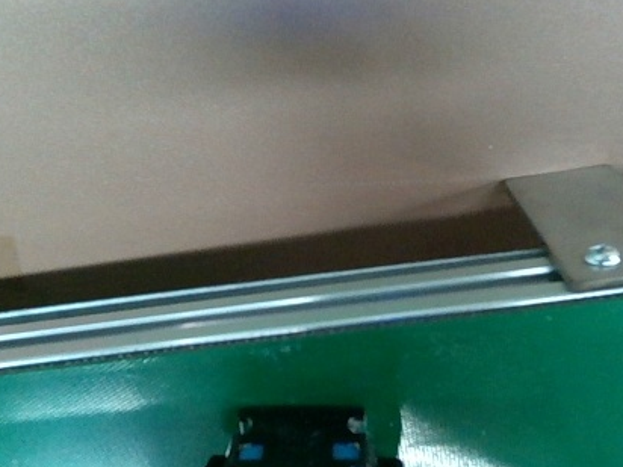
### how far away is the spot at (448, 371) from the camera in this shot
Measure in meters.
0.137 m

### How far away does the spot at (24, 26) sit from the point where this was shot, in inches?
7.1 in

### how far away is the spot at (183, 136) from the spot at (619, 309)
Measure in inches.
5.4 in

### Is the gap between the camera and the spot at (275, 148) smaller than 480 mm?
yes

